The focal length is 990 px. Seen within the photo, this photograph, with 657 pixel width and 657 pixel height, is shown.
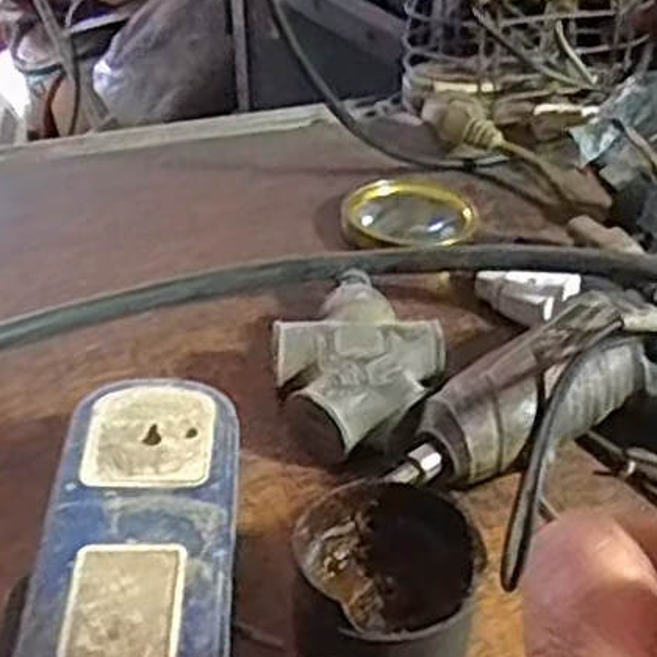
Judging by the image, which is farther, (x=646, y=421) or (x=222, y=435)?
(x=646, y=421)

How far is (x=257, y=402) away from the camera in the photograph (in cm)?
40.9

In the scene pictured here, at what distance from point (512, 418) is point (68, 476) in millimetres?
155

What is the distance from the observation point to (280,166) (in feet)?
1.88

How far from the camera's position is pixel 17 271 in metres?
0.48

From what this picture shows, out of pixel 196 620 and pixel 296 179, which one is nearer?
pixel 196 620

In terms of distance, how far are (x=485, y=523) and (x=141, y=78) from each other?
1.60 metres

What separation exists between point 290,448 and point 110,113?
63.16 inches

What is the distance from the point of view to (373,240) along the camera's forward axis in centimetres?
49.1

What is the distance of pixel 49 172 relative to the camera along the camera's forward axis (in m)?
0.56

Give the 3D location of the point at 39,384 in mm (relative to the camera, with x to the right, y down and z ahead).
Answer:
(-120, 24, 417)

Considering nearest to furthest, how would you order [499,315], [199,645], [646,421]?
[199,645], [646,421], [499,315]

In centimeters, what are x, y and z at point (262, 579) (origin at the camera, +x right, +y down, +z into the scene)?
(-2.3, 8.6, 33.4)

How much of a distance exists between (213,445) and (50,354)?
12.1 cm

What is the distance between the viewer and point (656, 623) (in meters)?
0.16

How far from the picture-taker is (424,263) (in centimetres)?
44.5

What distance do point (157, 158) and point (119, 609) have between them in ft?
1.15

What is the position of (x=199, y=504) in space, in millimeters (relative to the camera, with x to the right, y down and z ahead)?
(-42, 58, 324)

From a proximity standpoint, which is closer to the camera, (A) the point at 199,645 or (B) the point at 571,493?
(A) the point at 199,645

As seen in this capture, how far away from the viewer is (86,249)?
0.50m

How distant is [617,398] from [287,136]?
300mm

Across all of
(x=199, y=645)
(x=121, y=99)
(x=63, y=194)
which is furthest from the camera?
(x=121, y=99)

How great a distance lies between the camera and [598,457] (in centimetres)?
38.8
